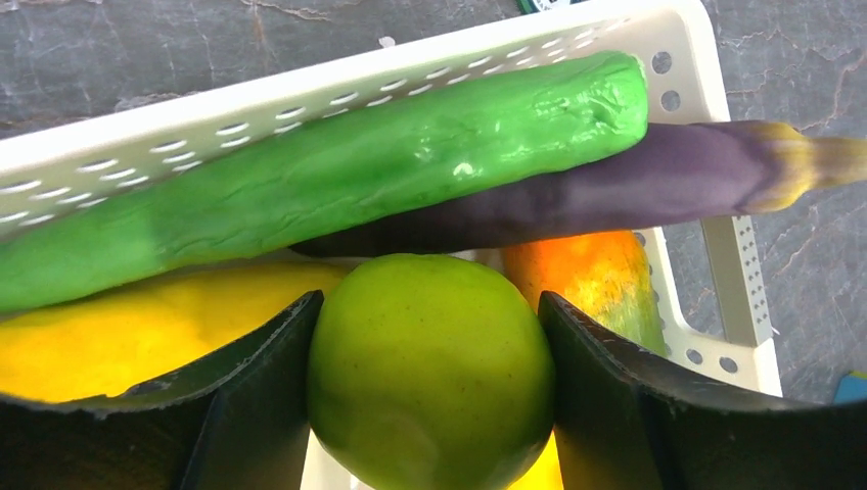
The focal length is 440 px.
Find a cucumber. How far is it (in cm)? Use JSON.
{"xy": [374, 162], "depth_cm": 11.2}
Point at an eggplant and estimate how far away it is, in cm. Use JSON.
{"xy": [735, 167], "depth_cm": 13.7}
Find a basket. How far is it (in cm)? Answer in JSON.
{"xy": [85, 160], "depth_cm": 8.8}
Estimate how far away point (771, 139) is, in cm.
13.8
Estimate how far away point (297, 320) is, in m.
0.114
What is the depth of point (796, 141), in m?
0.135
